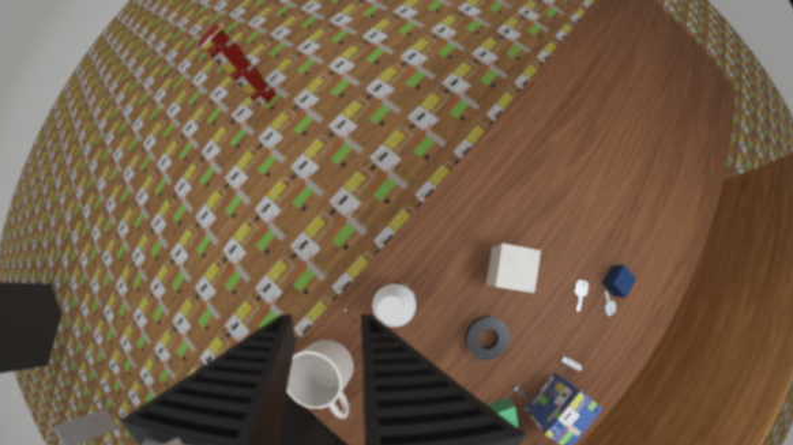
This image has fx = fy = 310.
How much reach is still needed along the approach axis to get level with the cube at 512,267?
[A] 15 in
[B] 6 in
[C] 10 in
[D] 4 in
[C]
How far are the fingers' ends from the mug?
[A] 30 in
[B] 16 in
[C] 8 in
[B]
Point 446,290 sideways from the fingers: how far?
[A] left 6 in
[B] right 6 in
[B]
In which lateral direction, left or right, does the block at 506,410 sit relative to the gripper?
[A] left
[B] right
[B]
would 9.9 in of forward travel leave the gripper short of the bottle
[A] No
[B] Yes
[A]
Relative to my fingertips, how far to the side is the bottle?
[A] left 2 in
[B] right 2 in
[B]
What move in the plane perpendicular to the gripper's axis makes the tool tip face the box at 563,411 head-on?
[A] right 12 in; down 10 in
[B] right 12 in; up 10 in
[C] left 12 in; down 10 in
[D] left 12 in; up 10 in
[A]
